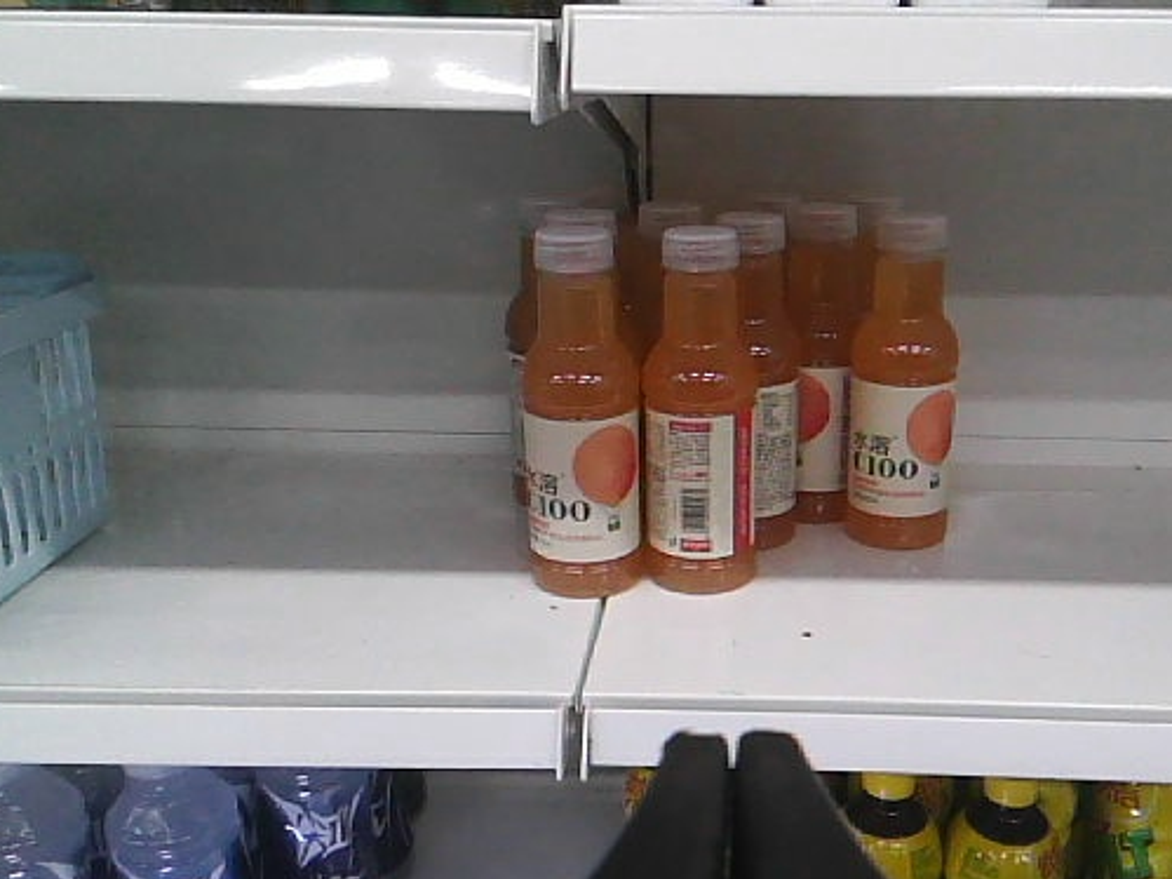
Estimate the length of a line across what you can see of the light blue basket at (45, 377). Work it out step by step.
Physical size ≈ 18.1 cm
Edge pixels: (45, 255), (45, 565)
Size in the image = 565 - 255 = 310 px
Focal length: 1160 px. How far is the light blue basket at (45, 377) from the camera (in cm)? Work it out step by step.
Depth = focal length * physical size / size in the image = 1160 * 18.1 / 310 = 67.7 cm
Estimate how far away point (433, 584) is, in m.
0.665
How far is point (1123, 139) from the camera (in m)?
0.778
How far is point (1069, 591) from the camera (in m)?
0.664
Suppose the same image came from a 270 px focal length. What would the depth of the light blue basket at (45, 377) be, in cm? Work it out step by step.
Depth = focal length * physical size / size in the image = 270 * 18.1 / 310 = 15.8 cm
